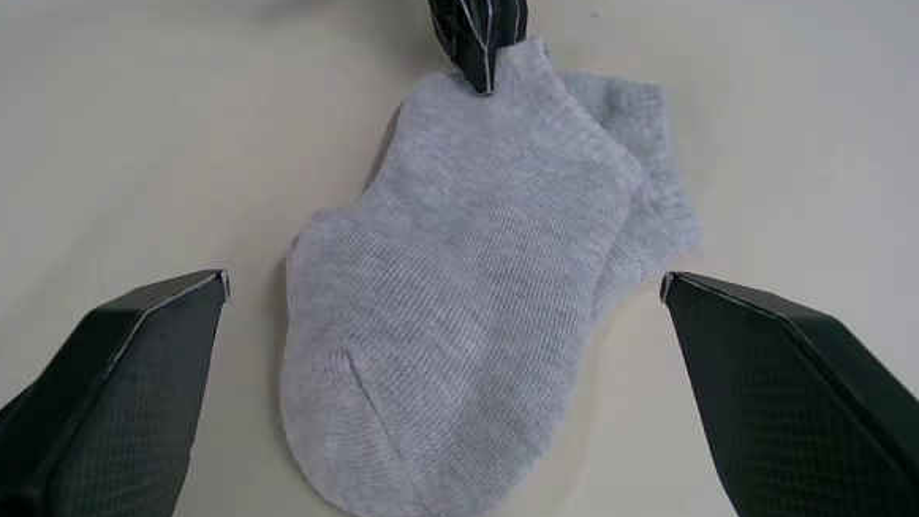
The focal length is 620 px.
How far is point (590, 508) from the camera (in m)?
0.14
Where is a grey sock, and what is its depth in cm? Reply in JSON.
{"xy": [442, 294], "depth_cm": 16.4}
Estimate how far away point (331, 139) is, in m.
0.21
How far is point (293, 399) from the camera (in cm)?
14.6
